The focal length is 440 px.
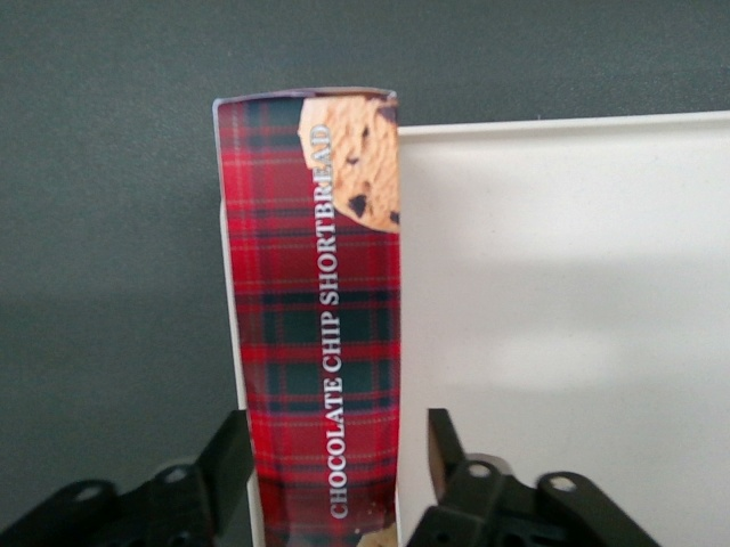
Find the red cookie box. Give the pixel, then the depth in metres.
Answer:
[316,318], 0.126 metres

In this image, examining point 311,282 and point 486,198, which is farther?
point 486,198

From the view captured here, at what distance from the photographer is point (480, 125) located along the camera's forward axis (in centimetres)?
17.3

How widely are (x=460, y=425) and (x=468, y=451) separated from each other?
0.012 meters

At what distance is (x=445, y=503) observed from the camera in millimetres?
95

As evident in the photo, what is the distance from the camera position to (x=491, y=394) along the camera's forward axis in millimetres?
191

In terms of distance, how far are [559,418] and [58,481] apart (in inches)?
8.95

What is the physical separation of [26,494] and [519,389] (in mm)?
228

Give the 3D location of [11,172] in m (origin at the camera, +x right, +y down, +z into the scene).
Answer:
(-0.146, -0.044, 0.181)

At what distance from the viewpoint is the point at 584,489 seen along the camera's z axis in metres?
0.100

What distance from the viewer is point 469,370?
19.0cm

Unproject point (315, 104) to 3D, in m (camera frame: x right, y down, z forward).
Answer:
(-0.014, -0.045, 0.113)

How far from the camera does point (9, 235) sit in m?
0.184

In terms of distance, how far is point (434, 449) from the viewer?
0.132 metres

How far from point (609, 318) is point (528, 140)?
3.19 inches

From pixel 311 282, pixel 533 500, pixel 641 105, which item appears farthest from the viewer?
pixel 641 105

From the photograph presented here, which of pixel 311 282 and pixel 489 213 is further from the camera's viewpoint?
pixel 489 213

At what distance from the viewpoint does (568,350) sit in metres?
0.187
